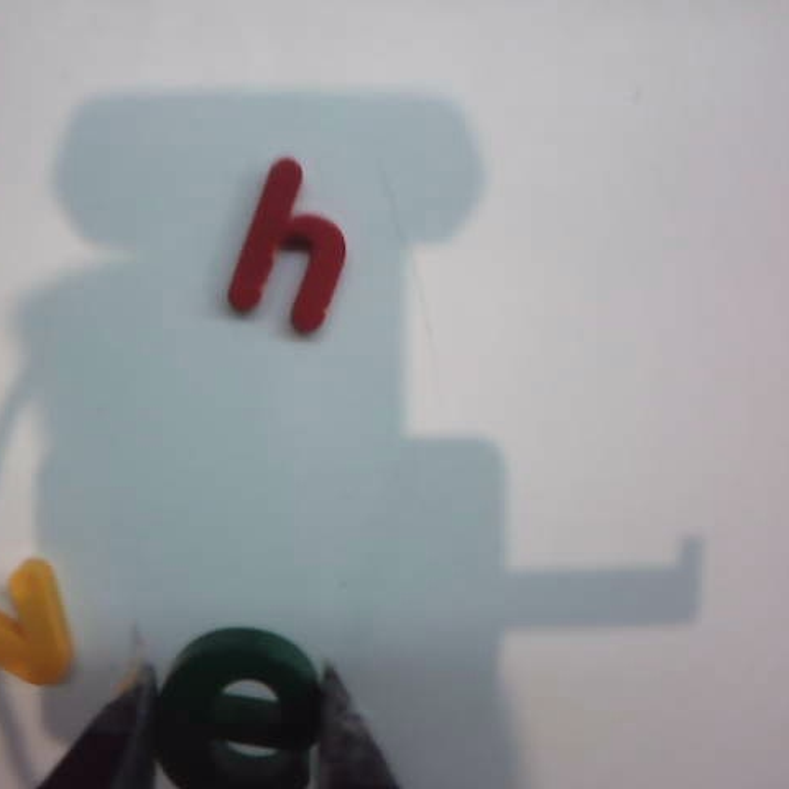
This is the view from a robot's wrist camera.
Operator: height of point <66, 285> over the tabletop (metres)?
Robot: 0.000 m
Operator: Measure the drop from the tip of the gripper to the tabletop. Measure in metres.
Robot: 0.065 m
